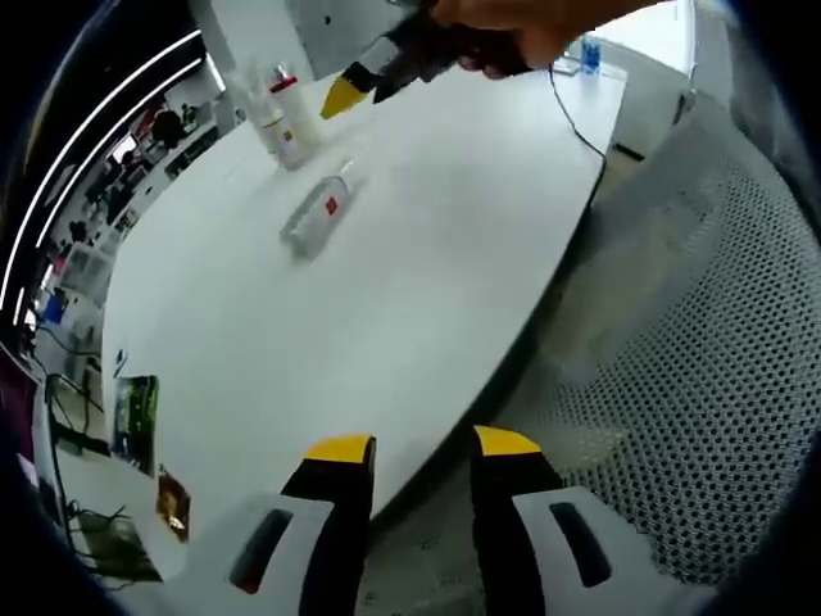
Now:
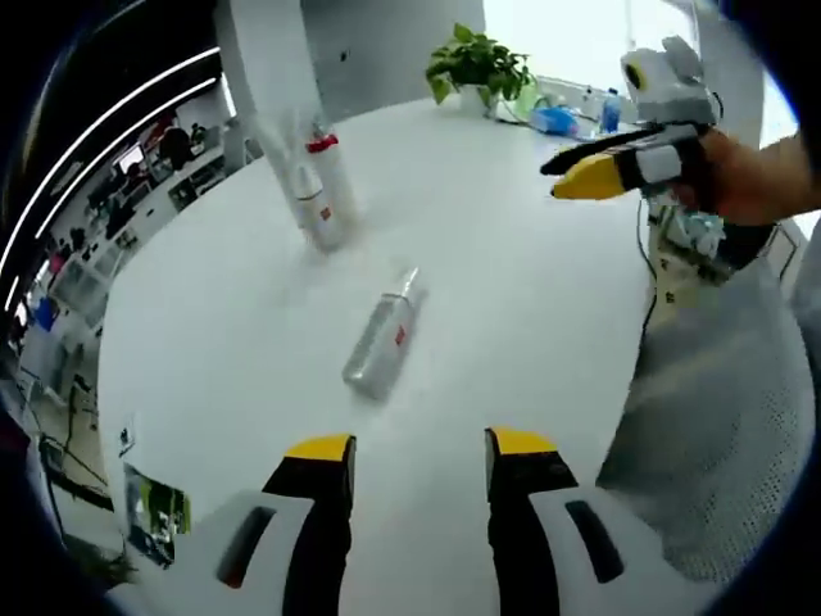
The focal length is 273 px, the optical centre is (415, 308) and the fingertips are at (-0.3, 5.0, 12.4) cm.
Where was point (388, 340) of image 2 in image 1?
[320, 209]
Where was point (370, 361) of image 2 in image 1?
[302, 224]
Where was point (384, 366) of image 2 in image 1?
[315, 228]
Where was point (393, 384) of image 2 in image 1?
[325, 246]
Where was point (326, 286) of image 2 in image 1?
[288, 191]
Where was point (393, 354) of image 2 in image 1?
[325, 221]
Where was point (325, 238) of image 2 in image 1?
[289, 156]
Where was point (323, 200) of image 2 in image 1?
[285, 125]
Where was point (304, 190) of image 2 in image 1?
[268, 119]
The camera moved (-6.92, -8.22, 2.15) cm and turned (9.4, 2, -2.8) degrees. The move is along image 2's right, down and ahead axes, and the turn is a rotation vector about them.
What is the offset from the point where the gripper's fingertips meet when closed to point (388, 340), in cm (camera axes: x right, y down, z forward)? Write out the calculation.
Same point in image 1: (320, 209)
Lens distortion: too large to triangulate
Depth by eye ~ 20.9 cm
Right of the camera = (x - centre x) * depth / focal length = (388 - 415) * 20.9 / 273 = -2.1 cm
Down from the camera = (y - centre y) * depth / focal length = (340 - 308) * 20.9 / 273 = 2.4 cm
From the fingertips = (right, down, depth) - fingertips = (-2.1, 2.4, 20.9) - (-0.3, 5.0, 12.4) = (-1.8, -2.6, 8.5) cm
Between the fingers? no
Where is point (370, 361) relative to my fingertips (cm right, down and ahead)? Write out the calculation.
Same point in image 1: (302, 224)
Lens distortion: too large to triangulate
Depth by eye ~ 19.6 cm
Right of the camera = (x - centre x) * depth / focal length = (370 - 415) * 19.6 / 273 = -3.2 cm
Down from the camera = (y - centre y) * depth / focal length = (361 - 308) * 19.6 / 273 = 3.8 cm
From the fingertips = (right, down, depth) - fingertips = (-3.2, 3.8, 19.6) - (-0.3, 5.0, 12.4) = (-2.9, -1.2, 7.2) cm
Between the fingers? no
